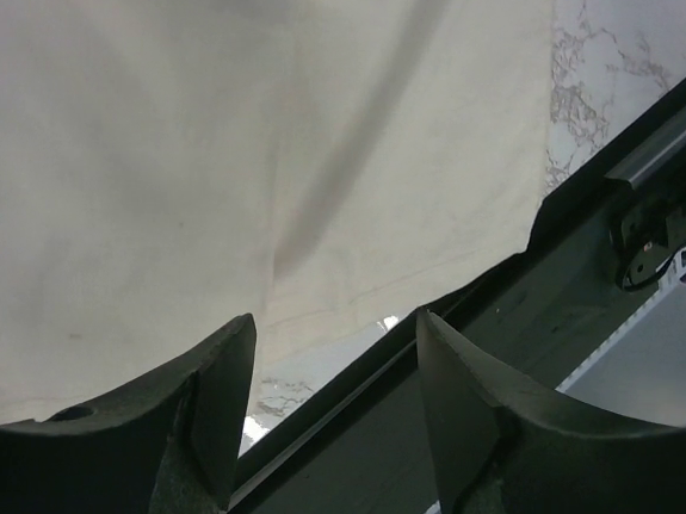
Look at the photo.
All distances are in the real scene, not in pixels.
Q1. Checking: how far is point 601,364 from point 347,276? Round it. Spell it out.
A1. ten inches

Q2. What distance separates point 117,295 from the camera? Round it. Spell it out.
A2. eight inches

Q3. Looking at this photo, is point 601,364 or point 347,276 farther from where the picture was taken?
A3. point 601,364

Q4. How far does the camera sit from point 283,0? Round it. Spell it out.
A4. seven inches

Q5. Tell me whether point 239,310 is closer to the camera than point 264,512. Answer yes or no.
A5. yes

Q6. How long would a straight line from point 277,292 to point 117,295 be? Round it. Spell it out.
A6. three inches

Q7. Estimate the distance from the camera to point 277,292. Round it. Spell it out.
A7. nine inches

